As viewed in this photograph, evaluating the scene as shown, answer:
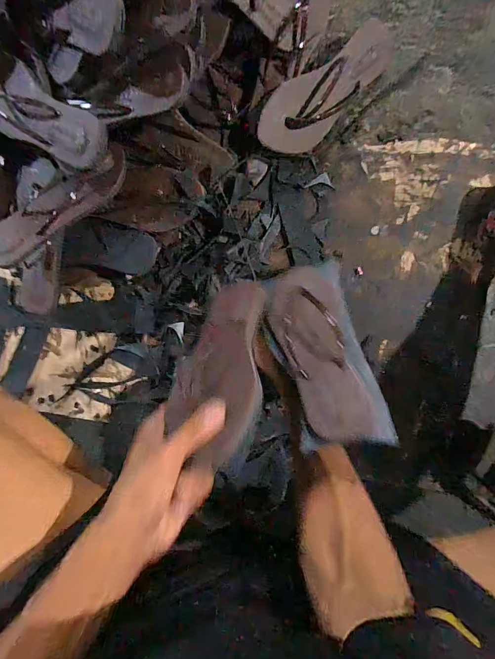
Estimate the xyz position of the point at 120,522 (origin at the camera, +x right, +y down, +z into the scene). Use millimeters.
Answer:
(-103, 157, 289)

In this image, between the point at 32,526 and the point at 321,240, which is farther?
the point at 321,240

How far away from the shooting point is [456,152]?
21.41 inches

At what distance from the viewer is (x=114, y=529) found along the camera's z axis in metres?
0.288

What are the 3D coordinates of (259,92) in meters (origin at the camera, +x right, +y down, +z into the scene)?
(0.018, -0.358, 0.534)

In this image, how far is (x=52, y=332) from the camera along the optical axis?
61.8 cm

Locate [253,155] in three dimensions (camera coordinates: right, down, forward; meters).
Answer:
(0.009, -0.274, 0.557)

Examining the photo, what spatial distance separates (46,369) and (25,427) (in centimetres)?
31.6

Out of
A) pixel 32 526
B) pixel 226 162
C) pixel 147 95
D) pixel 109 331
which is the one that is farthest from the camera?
pixel 109 331

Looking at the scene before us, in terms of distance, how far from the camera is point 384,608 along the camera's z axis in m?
0.297

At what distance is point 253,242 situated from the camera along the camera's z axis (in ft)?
1.892

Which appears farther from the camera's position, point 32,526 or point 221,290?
point 221,290

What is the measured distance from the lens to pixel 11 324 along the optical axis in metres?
0.623

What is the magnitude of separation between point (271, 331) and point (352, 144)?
35.9cm

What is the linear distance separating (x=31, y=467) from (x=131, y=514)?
127 millimetres

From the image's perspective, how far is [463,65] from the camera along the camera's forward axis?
56.0 centimetres

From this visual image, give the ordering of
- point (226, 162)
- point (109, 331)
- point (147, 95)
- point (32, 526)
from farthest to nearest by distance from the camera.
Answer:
point (109, 331) > point (226, 162) > point (147, 95) > point (32, 526)

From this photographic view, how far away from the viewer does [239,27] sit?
496mm

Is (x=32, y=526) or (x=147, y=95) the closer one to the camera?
(x=32, y=526)

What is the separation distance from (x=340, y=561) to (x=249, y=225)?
0.461m

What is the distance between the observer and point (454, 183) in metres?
0.547

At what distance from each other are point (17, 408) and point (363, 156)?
0.588m

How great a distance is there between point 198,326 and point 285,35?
1.478 ft
